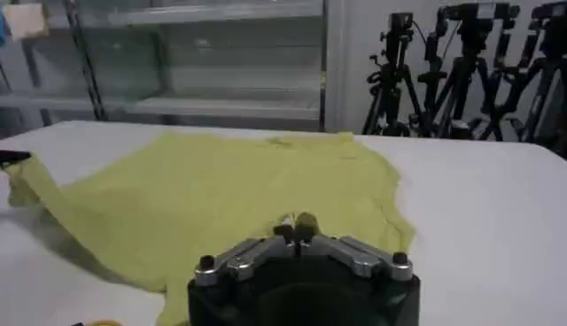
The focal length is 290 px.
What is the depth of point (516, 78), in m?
1.148
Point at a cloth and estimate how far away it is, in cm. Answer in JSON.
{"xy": [199, 192], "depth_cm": 44.4}
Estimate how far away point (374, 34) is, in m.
1.402
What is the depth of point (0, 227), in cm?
38.0
